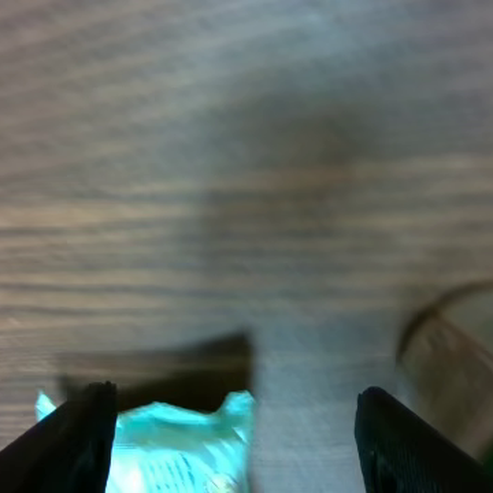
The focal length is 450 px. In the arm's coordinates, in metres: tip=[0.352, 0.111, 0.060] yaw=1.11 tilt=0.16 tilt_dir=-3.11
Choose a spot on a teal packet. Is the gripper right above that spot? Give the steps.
Teal packet: at (180, 447)
Spot straight below the gripper: (253, 289)
Error right in the image ≈ -0.023 m
Error up in the image ≈ -0.048 m
Image right, in the arm's axes = (cos(yaw), sin(yaw)) = (cos(1.11), sin(1.11)) = (0.445, 0.896)
Image up, in the arm's axes = (-sin(yaw), cos(yaw)) = (-0.896, 0.445)
Move = error right * image right + error up * image up = -0.023 * (0.445, 0.896) + (-0.048) * (-0.896, 0.445) = (0.033, -0.042) m
Target = tip + move = (0.352, 0.111) + (0.033, -0.042) = (0.385, 0.069) m
Length of the move = sqrt(0.033^2 + (-0.042)^2) = 0.053 m
Lined up (within 0.02 m)? 0.053 >= 0.02, so no
